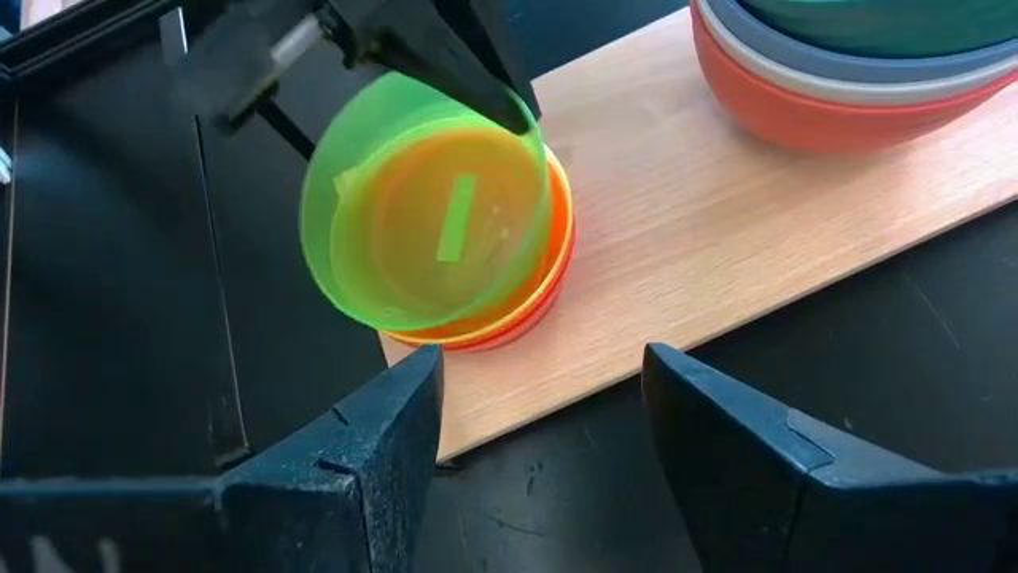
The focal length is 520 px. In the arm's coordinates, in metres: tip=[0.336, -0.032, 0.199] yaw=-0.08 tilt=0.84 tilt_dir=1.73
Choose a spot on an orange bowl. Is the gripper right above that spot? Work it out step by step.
Orange bowl: pixel (555, 242)
Spot straight below the gripper: (619, 471)
Offset right in the picture ~ -0.013 m
Offset up in the picture ~ 0.088 m
Picture right, in the arm's axes = (cos(yaw), sin(yaw)) = (cos(-0.08), sin(-0.08)) = (0.997, -0.080)
Picture up, in the arm's axes = (-sin(yaw), cos(yaw)) = (0.080, 0.997)
Move = offset right * picture right + offset up * picture up = -0.013 * (0.997, -0.080) + 0.088 * (0.080, 0.997) = (-0.006, 0.089) m
New position = tip + move = (0.336, -0.032) + (-0.006, 0.089) = (0.330, 0.057) m
Length of the move = sqrt((-0.006)**2 + 0.089**2) = 0.089 m
Lined up (within 0.02 m)? 0.089 >= 0.02, so no
